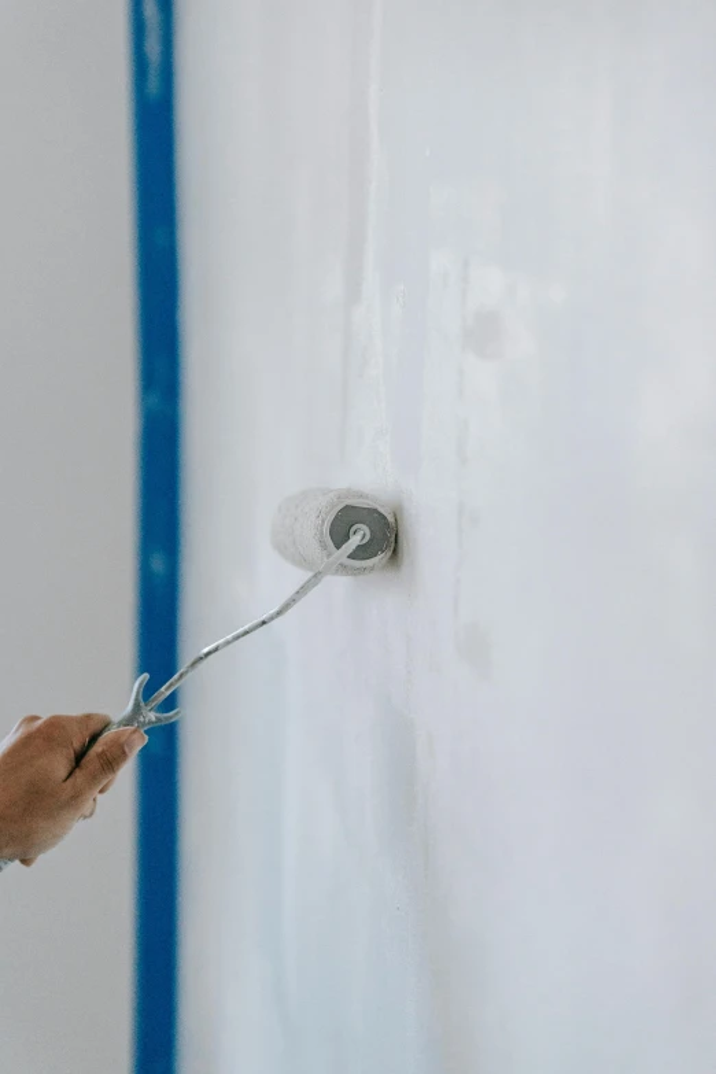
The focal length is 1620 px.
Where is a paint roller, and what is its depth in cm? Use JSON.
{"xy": [305, 546], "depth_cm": 110.6}
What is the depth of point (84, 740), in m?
1.043
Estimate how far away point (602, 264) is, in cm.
83.0
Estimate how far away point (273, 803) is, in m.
1.318
